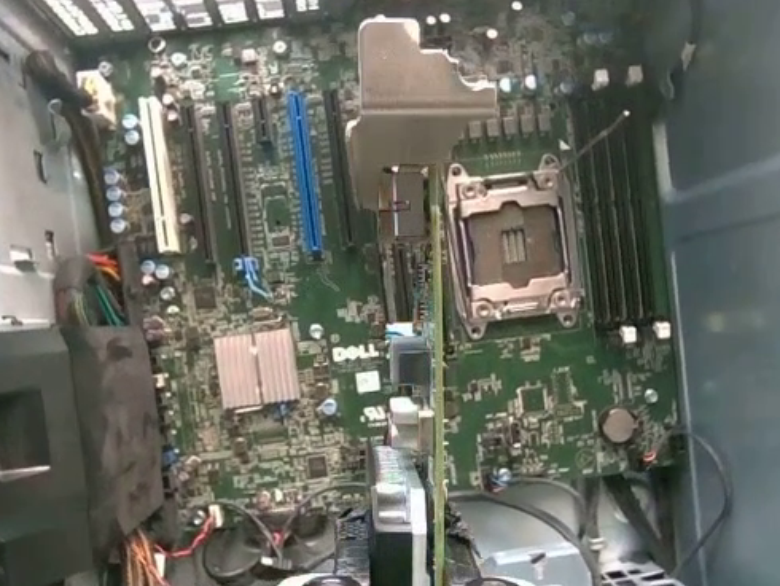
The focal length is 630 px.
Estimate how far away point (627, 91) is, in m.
0.364
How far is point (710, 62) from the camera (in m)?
0.313
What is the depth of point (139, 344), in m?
0.330
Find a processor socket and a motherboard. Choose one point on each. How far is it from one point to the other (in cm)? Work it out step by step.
Processor socket: pixel (511, 238), depth ≈ 36.9 cm
Motherboard: pixel (268, 289), depth ≈ 36.5 cm
Difference across the image ≈ 14.6 cm
Depth difference = 36.9 - 36.5 = 0.4 cm
Distance = sqrt(difference across the image^2 + depth difference^2) = sqrt(14.6^2 + 0.4^2) = 14.6 cm
